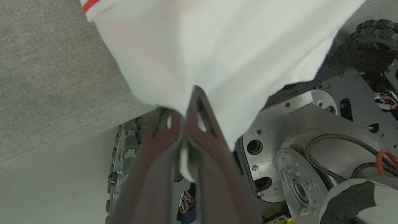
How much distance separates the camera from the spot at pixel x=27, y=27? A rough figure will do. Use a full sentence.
The z-distance from the camera to the spot at pixel x=27, y=27 is 15 centimetres.
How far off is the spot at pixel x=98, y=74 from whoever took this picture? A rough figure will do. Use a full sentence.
The z-distance from the camera to the spot at pixel x=98, y=74 is 18 centimetres.
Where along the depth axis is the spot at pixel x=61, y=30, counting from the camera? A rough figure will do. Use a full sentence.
The depth of the spot at pixel x=61, y=30 is 16 centimetres.
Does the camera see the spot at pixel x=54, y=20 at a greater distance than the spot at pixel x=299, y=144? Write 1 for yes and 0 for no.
0
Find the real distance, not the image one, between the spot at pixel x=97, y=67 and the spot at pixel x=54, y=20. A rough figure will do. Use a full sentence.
Measured point to point, the spot at pixel x=97, y=67 and the spot at pixel x=54, y=20 are 4 centimetres apart.
